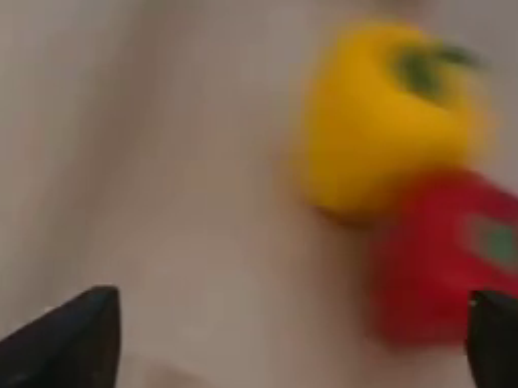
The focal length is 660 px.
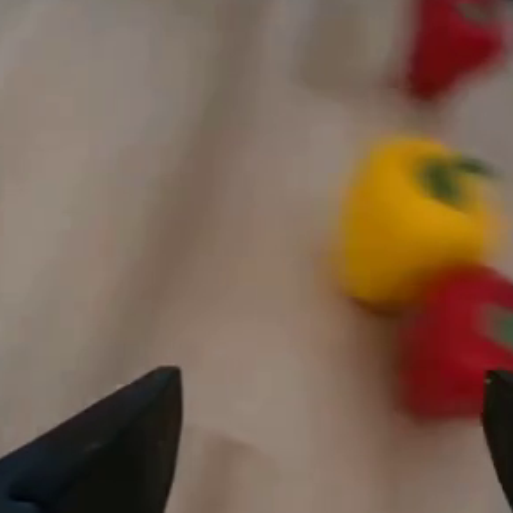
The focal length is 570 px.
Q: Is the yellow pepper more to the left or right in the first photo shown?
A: right
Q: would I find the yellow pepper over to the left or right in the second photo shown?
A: right
